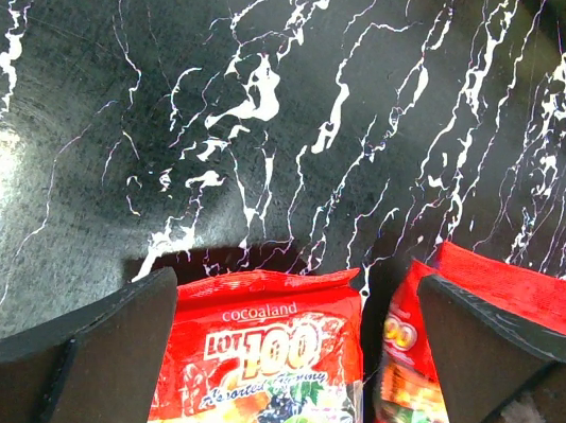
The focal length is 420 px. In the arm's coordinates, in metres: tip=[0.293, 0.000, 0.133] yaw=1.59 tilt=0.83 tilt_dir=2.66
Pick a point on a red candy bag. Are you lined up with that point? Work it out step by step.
Red candy bag: at (259, 389)
Where the gripper would land, going straight down: (208, 225)
Gap right in the picture ~ 0.012 m
Gap up in the picture ~ -0.085 m
Picture right, in the arm's axes = (cos(yaw), sin(yaw)) = (cos(1.59), sin(1.59)) = (-0.019, 1.000)
Picture up, in the arm's axes = (-sin(yaw), cos(yaw)) = (-1.000, -0.019)
Move = gap right * picture right + gap up * picture up = 0.012 * (-0.019, 1.000) + (-0.085) * (-1.000, -0.019) = (0.085, 0.014) m
Target = tip + move = (0.293, 0.000) + (0.085, 0.014) = (0.378, 0.014) m
Distance to move = sqrt(0.085**2 + 0.014**2) = 0.086 m
Lined up (within 0.02 m)? 0.086 >= 0.02, so no
